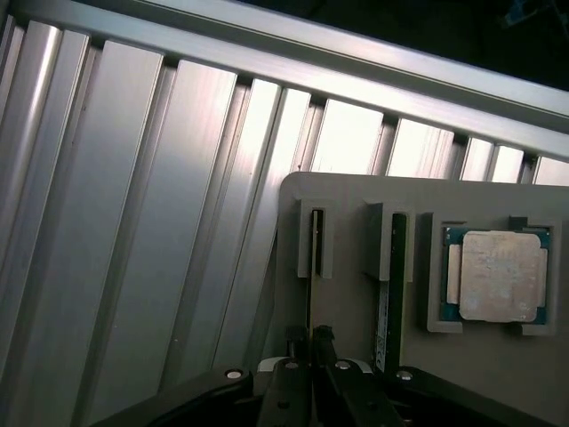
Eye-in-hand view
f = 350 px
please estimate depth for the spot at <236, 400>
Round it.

~9 cm

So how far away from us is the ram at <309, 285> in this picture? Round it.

~16 cm

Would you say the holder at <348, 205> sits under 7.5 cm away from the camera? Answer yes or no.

No

